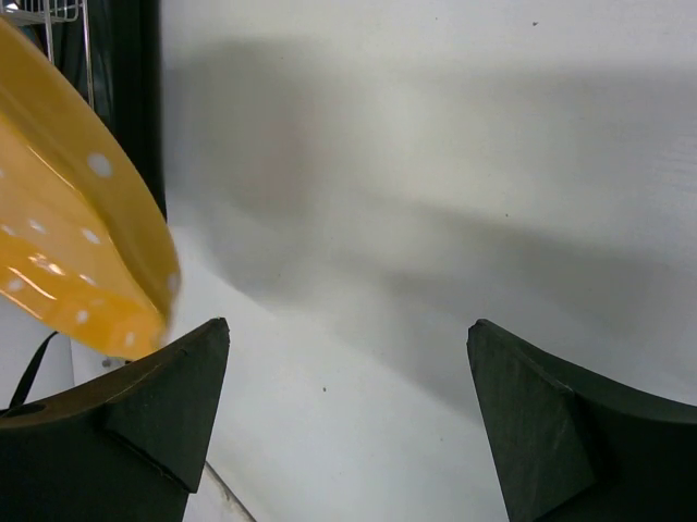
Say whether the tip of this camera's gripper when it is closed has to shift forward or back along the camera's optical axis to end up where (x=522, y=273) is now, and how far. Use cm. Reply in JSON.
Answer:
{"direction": "forward", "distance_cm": 2.7}

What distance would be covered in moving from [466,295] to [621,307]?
0.204ft

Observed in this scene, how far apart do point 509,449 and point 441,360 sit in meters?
0.098

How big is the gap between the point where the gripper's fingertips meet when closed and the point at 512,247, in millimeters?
79

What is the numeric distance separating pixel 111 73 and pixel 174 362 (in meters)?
0.333

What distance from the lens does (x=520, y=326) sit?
0.180 metres

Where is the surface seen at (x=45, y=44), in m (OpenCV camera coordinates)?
(-0.263, -0.188, 0.358)

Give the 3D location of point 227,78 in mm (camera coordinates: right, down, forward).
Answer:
(-93, -134, 305)

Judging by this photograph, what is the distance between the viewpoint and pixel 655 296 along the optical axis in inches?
5.68

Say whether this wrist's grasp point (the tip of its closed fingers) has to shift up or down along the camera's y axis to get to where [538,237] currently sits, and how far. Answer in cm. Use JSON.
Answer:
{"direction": "up", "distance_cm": 3.3}

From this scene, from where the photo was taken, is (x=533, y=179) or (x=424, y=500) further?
(x=424, y=500)

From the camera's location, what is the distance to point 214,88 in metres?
0.318

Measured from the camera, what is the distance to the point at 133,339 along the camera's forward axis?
0.194 m

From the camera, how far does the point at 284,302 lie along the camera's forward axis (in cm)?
29.5

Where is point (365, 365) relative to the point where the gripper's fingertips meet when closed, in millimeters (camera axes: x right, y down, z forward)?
(8, 36, 100)

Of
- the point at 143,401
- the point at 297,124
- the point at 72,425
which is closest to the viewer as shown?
the point at 72,425

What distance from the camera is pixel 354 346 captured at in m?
0.253

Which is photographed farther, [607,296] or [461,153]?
[461,153]

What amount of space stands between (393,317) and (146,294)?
12.0 cm

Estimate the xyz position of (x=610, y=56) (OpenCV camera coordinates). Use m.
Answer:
(0.086, -0.071, 0.143)

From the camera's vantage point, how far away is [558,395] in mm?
86

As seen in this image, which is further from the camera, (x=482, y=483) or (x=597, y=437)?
(x=482, y=483)

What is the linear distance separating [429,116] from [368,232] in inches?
2.65

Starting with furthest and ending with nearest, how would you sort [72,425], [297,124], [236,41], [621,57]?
1. [236,41]
2. [297,124]
3. [621,57]
4. [72,425]

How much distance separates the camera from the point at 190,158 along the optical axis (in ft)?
1.180

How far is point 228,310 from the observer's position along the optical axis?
353 millimetres

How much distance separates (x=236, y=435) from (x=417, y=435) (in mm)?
212
